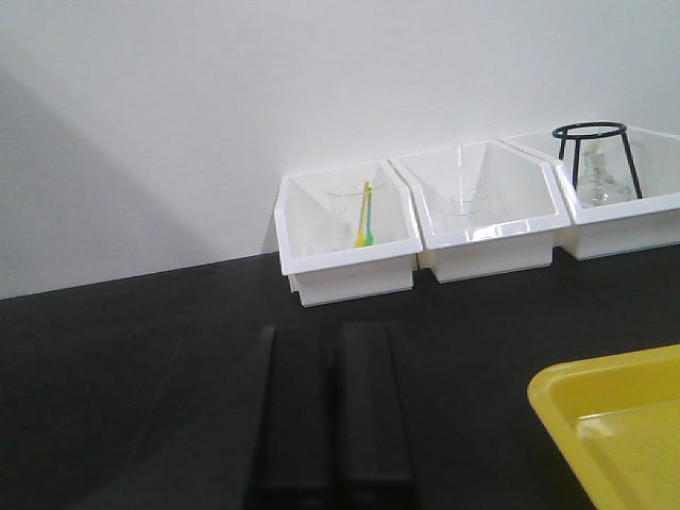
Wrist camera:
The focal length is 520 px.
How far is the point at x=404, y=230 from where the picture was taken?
576 mm.
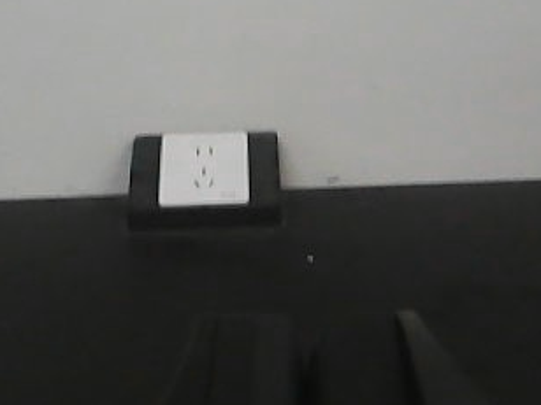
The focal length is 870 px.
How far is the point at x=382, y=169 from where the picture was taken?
906 mm.
